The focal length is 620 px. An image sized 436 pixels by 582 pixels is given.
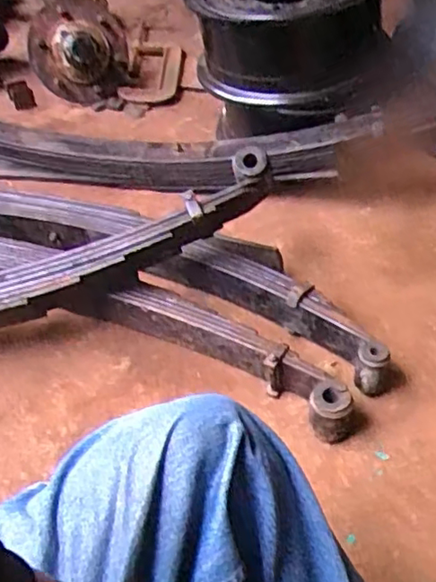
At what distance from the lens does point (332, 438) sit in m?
0.920

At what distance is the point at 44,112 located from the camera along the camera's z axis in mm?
1632

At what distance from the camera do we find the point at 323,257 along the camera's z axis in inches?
47.63

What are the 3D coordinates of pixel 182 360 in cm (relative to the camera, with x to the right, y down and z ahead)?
(-5.9, 11.9, 105.0)

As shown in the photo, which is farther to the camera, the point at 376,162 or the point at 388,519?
the point at 376,162

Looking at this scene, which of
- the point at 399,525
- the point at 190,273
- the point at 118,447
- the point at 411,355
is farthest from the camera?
the point at 190,273

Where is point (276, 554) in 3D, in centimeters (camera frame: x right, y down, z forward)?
(4.9, 22.0, 50.1)

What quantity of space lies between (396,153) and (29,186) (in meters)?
0.799

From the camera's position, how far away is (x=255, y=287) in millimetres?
1074

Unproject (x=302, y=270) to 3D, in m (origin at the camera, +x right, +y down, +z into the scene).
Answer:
(0.164, -0.039, 1.192)

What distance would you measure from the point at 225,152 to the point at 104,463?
0.906m

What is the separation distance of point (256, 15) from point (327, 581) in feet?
3.373

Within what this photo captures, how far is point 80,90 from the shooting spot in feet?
5.230

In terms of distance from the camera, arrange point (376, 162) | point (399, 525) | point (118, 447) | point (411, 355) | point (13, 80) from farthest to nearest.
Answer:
point (13, 80), point (376, 162), point (411, 355), point (399, 525), point (118, 447)

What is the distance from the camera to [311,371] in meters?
0.921

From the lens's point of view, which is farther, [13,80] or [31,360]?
[13,80]

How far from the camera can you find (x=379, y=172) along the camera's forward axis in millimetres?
1245

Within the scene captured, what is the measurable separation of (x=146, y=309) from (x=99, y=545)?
23.77 inches

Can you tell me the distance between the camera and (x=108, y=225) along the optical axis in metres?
1.193

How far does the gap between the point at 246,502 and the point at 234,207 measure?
2.127 ft

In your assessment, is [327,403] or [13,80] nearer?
[327,403]

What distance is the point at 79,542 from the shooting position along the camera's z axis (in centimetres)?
46.6

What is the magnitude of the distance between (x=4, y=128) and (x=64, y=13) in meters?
0.368
